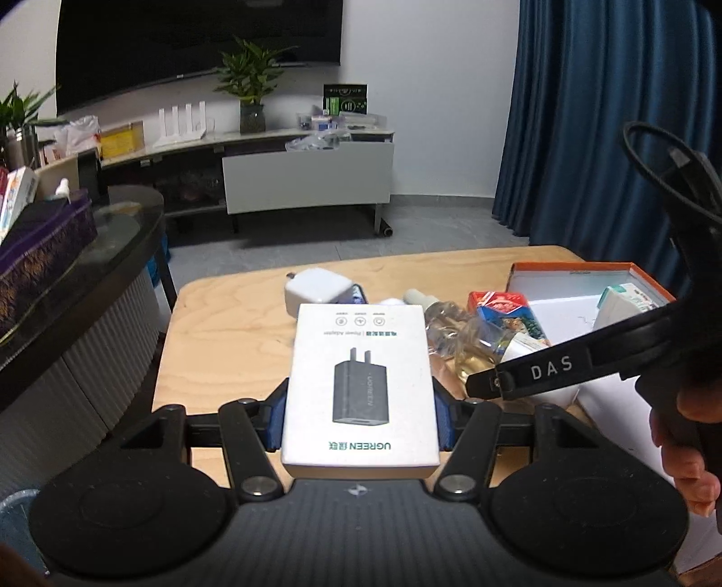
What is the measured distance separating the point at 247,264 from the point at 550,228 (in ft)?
4.205

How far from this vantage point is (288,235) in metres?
1.338

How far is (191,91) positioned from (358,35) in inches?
30.45

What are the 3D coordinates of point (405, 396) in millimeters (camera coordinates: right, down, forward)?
(17, 32, 120)

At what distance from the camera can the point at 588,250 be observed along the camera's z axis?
1125mm

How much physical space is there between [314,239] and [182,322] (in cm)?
106.0

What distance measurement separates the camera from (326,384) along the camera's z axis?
0.123 meters

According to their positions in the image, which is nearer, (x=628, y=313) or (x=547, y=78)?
(x=628, y=313)

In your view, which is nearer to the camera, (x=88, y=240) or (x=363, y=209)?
(x=88, y=240)

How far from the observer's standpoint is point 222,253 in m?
1.207

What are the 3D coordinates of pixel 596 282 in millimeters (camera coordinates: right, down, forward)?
(292, -32, 337)

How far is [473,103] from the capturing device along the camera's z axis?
4.536 ft

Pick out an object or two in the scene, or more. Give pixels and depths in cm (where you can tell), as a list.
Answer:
- wooden table (216, 324): 29.2 cm
- clear bottle (447, 324)
- white USB charger (317, 290): 23.4 cm
- white UGREEN power adapter box (362, 388): 12.2 cm
- open orange-rimmed box (569, 288): 33.6 cm

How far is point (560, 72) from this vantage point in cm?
100.2

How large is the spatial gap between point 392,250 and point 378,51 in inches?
36.75

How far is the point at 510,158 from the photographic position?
4.691 feet

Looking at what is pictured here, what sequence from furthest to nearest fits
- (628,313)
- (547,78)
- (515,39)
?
(515,39)
(547,78)
(628,313)

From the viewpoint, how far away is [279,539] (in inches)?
1.72
